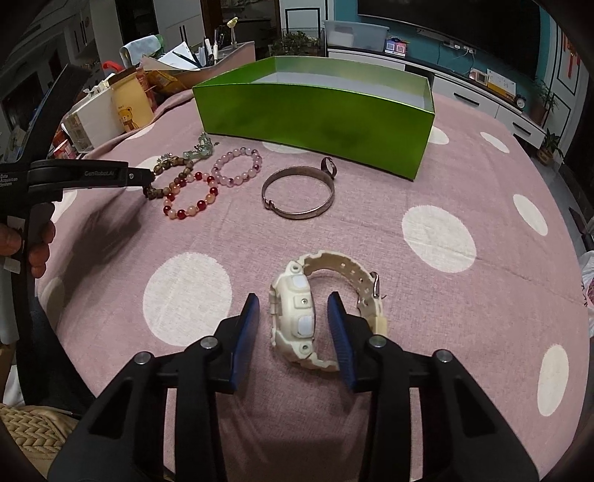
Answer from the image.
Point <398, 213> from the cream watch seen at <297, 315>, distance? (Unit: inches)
5.1
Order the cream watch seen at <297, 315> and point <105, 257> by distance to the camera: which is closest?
cream watch seen at <297, 315>
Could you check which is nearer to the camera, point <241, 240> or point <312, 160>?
point <241, 240>
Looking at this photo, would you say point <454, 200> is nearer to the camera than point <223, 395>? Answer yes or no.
No
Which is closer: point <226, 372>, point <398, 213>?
point <226, 372>
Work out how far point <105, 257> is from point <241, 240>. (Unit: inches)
5.6
